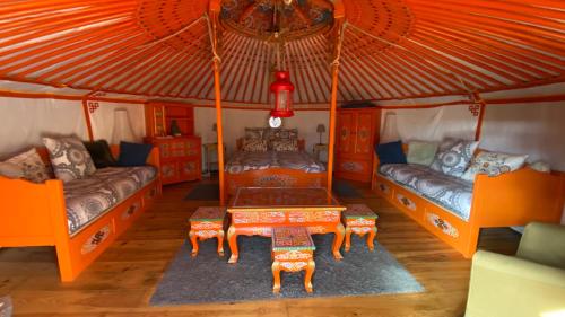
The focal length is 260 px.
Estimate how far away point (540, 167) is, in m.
2.70
